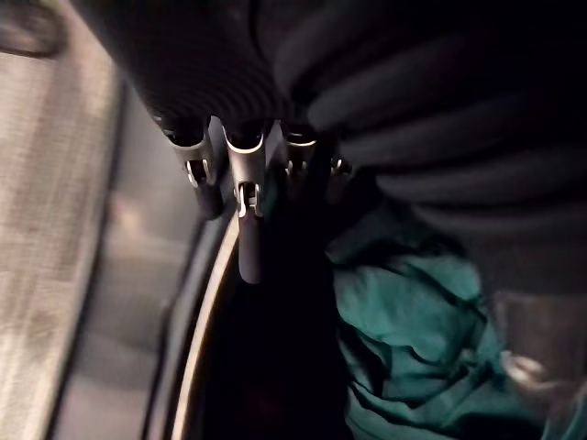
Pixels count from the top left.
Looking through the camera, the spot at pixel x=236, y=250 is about 15 cm away.
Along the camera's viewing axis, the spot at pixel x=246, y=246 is 14 cm out.
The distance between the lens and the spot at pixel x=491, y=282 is 9 cm.
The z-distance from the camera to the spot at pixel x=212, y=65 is 7 cm.
